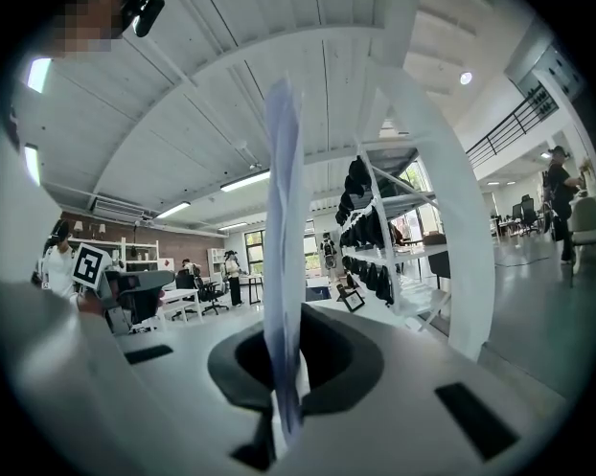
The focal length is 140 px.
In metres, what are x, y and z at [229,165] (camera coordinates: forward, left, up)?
(2.255, 1.222, 1.291)

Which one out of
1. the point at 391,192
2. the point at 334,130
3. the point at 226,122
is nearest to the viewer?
the point at 391,192

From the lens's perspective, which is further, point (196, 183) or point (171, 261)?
point (171, 261)

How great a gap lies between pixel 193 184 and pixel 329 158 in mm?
2765

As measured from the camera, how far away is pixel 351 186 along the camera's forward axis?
118.6cm

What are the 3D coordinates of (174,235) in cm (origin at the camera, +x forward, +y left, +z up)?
(411.2, 426.6, 7.4)

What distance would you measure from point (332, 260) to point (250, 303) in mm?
2837

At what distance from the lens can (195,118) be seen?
1.20 m

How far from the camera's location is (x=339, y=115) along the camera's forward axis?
1.55 metres

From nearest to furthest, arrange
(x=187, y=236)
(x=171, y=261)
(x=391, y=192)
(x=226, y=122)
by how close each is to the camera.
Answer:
(x=391, y=192)
(x=226, y=122)
(x=171, y=261)
(x=187, y=236)

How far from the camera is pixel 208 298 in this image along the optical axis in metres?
2.93

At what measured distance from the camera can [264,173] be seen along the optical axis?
2171 mm

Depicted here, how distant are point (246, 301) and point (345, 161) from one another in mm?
4331

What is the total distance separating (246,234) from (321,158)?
3833 millimetres

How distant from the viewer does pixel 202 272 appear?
4715 mm

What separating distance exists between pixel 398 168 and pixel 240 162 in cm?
238.3

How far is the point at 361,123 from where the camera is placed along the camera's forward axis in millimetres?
1563

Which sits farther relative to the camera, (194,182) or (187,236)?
(187,236)

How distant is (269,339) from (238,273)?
399.8 cm

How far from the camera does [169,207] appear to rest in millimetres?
2802

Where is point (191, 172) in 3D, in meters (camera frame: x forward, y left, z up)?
(2.167, 1.981, 1.195)

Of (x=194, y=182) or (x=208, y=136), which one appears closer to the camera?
(x=208, y=136)

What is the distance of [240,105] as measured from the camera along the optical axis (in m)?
1.22
